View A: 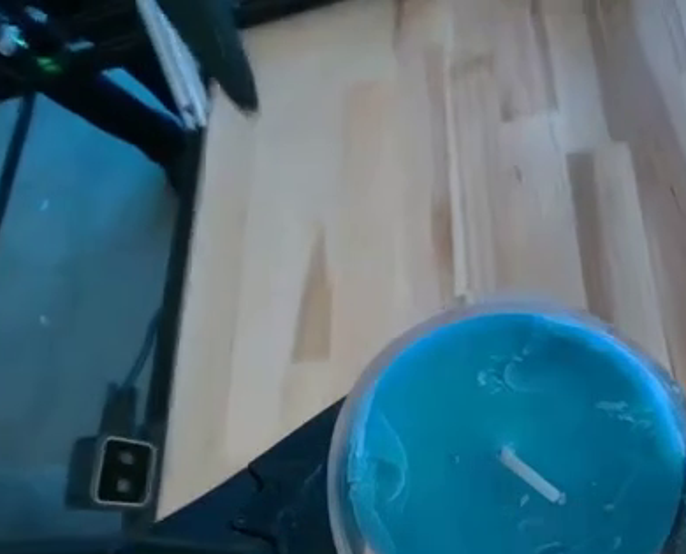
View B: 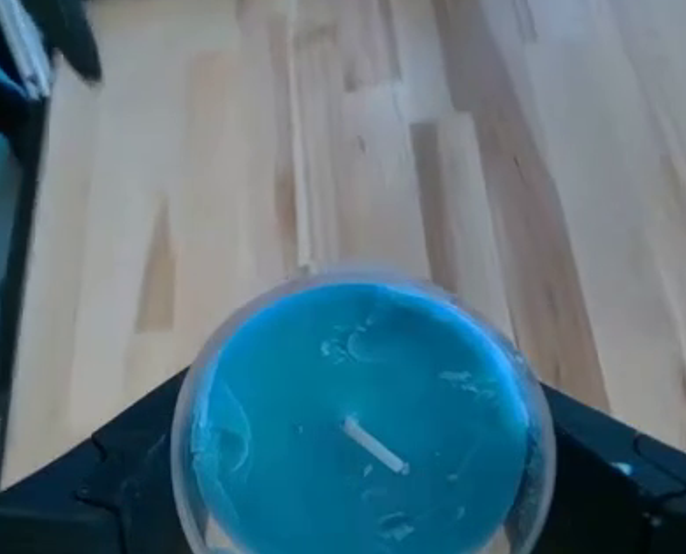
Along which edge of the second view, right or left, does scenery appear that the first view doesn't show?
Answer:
Right
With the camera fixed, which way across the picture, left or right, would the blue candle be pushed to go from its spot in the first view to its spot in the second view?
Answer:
Left
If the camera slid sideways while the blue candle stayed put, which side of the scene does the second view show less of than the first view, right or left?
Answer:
Left
